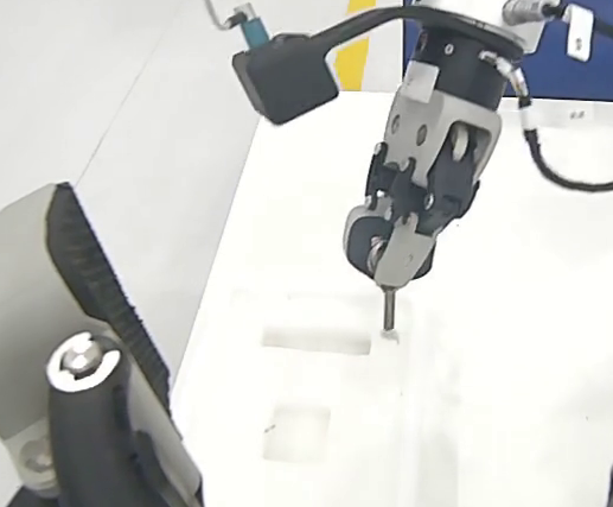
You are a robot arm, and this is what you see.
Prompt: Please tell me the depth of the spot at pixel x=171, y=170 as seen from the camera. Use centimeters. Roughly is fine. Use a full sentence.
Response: The spot at pixel x=171, y=170 is at a depth of 157 cm.

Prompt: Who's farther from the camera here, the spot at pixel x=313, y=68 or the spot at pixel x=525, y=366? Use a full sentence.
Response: Given the spot at pixel x=313, y=68 and the spot at pixel x=525, y=366, the farther one from the lens is the spot at pixel x=525, y=366.

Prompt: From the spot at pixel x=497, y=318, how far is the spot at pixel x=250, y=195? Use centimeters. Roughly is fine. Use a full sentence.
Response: A string stretched from the spot at pixel x=497, y=318 to the spot at pixel x=250, y=195 would measure 31 cm.

